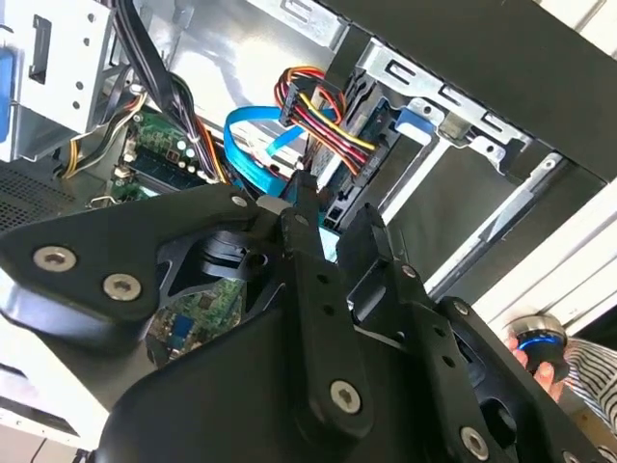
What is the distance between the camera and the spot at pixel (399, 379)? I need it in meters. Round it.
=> 0.09
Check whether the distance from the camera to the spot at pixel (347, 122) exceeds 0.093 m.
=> yes
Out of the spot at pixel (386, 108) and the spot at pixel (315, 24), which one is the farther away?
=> spot at pixel (386, 108)
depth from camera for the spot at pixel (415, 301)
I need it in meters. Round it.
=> 0.11
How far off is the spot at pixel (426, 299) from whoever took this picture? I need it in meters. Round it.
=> 0.12
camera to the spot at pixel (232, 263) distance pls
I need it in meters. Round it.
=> 0.11
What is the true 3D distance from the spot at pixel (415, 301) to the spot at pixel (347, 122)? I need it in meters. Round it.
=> 0.14
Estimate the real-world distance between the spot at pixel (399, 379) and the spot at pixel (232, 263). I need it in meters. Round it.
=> 0.06
